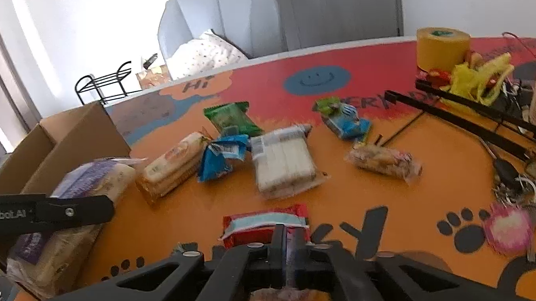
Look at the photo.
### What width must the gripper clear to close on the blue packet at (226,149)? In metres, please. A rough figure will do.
0.03 metres

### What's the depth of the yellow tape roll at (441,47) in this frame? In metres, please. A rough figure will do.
0.33 metres

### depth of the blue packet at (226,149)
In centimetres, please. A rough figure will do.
27 centimetres

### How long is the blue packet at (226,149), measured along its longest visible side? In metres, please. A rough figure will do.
0.05 metres

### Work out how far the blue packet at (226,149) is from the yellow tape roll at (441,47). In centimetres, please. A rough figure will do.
30 centimetres

